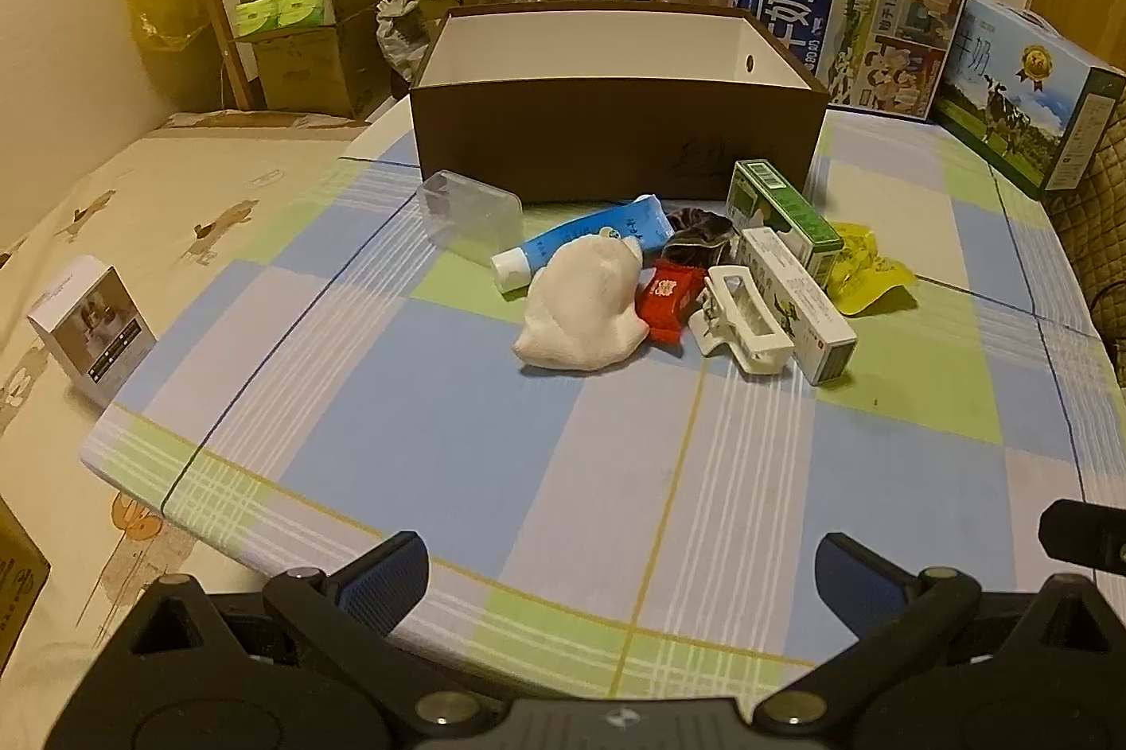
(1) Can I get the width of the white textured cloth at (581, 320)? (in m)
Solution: Maybe 0.071 metres.
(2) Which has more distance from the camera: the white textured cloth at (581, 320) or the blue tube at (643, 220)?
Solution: Farther: the blue tube
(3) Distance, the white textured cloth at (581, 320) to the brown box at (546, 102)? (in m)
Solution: About 0.189 metres, straight-line.
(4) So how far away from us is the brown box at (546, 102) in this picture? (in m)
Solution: 0.415 metres, roughly.
